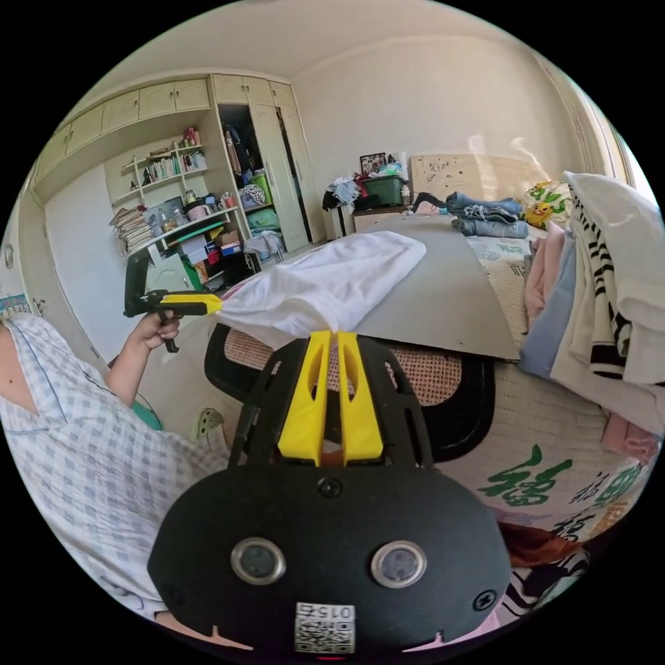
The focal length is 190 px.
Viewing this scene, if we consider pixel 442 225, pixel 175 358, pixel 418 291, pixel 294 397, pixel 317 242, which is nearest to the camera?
pixel 294 397

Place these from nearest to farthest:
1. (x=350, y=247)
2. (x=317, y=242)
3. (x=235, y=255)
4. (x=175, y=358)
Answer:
(x=350, y=247) < (x=175, y=358) < (x=235, y=255) < (x=317, y=242)

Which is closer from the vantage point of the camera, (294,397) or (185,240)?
(294,397)

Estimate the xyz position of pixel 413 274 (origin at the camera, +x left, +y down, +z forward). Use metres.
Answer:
(-0.145, -0.116, 0.330)

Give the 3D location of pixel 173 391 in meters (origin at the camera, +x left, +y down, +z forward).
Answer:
(1.112, 0.366, 1.052)

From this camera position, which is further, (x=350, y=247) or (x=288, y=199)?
(x=288, y=199)

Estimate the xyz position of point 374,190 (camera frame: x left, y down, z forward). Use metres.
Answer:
(-0.469, -1.713, 1.857)

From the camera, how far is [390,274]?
0.982 ft

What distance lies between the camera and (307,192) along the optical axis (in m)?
2.446

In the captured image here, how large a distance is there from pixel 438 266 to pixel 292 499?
423 mm

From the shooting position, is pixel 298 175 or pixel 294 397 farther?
pixel 298 175

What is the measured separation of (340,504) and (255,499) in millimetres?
23

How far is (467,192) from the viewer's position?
1.478 metres

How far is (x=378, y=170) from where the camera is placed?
1.803 meters

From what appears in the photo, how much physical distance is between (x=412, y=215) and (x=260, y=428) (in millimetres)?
1713

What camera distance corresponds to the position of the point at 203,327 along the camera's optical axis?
1665 millimetres

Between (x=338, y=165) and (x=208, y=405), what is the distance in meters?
3.205

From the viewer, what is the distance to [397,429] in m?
0.064

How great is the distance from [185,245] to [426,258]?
2.490m

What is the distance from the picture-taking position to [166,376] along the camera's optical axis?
3.900 feet

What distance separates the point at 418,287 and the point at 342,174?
9.759 ft

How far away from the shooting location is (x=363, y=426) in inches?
2.60

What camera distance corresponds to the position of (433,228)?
2.300 ft
